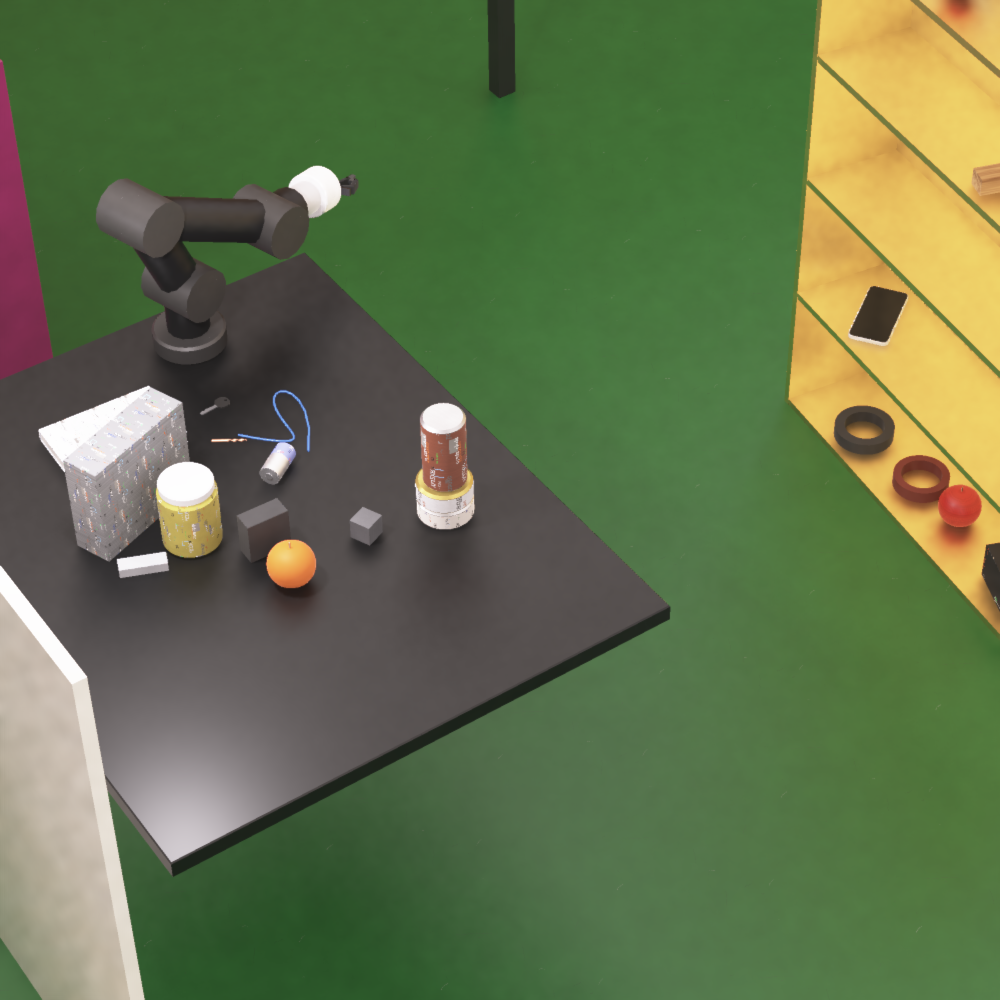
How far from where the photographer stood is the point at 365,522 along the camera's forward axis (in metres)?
3.813

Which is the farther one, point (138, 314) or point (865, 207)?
point (138, 314)

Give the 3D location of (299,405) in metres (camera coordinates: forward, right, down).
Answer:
(4.055, -0.312, -0.147)

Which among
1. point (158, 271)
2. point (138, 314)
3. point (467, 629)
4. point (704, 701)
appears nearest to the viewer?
point (467, 629)

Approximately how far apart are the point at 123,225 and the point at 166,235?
68 mm

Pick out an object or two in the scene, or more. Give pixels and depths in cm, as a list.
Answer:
- can [443,447]: 373.9 cm
- box [124,472]: 374.9 cm

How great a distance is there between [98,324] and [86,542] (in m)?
1.489

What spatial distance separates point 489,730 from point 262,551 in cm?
77.4

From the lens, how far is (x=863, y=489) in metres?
4.849

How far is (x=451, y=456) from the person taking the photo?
3754 millimetres

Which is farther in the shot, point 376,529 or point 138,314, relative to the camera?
point 138,314

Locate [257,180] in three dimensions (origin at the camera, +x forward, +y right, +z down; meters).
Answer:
(5.574, -0.519, -0.684)

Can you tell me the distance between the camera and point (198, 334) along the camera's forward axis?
4122mm

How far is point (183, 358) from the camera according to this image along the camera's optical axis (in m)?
4.116

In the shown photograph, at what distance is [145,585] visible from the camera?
3772mm

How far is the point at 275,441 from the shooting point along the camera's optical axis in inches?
157.20

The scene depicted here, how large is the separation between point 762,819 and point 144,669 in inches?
45.55

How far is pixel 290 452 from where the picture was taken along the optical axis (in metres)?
3.937
